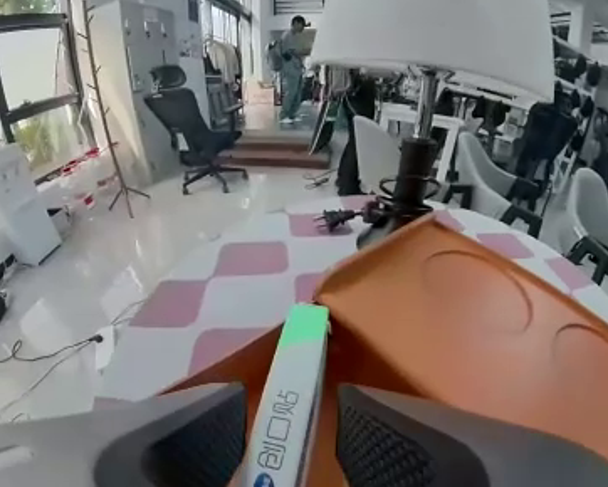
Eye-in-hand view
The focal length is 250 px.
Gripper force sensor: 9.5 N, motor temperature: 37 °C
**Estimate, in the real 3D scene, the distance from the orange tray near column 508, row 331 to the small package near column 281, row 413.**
0.137 m

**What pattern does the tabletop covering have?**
Pink and white checks

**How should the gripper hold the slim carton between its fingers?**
Gently, without crushing it

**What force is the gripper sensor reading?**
9.5 N

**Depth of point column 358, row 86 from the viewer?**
1.701 m

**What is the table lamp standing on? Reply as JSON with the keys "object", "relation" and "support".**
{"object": "table lamp", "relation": "on", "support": "table"}

